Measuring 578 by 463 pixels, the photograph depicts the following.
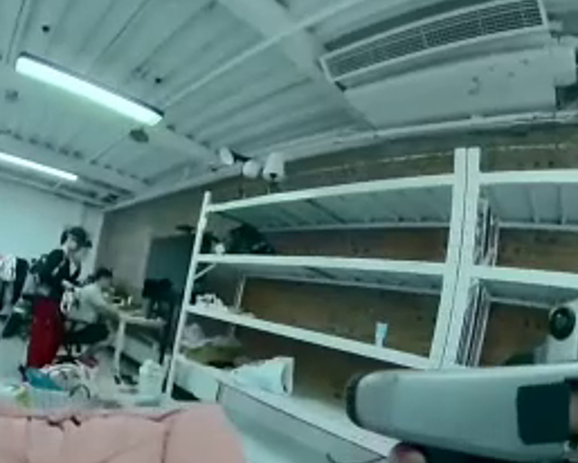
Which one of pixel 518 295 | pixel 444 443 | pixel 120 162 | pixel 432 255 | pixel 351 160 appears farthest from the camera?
pixel 120 162

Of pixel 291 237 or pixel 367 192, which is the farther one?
pixel 291 237

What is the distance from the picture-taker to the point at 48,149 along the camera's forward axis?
4.285 meters

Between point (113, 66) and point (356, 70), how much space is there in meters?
2.004

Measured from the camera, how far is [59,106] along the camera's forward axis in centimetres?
325.6

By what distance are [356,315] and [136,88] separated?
279.1 cm

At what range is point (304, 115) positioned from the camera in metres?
3.271

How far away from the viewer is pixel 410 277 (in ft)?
6.636

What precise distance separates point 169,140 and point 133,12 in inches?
69.92

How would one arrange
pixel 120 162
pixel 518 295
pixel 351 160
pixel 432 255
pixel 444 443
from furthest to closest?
pixel 120 162, pixel 351 160, pixel 432 255, pixel 518 295, pixel 444 443

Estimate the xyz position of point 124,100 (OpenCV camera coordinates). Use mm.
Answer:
(-1238, -1103, 2505)

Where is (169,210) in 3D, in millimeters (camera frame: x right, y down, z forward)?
(-1628, -340, 4586)

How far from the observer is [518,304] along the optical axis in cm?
179.7

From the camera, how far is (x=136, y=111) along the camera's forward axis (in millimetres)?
2658

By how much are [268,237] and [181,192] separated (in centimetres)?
193.8

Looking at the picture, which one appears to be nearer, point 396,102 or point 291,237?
point 396,102

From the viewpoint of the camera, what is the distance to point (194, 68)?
8.933 ft

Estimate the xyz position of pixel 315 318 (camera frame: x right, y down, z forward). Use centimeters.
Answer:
(22.3, 65.8, 260.9)

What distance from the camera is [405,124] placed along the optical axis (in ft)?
8.268

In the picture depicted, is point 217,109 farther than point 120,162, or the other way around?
point 120,162

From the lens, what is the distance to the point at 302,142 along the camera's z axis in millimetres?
3187

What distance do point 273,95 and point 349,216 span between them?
1.317 metres

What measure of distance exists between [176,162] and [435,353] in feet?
13.718
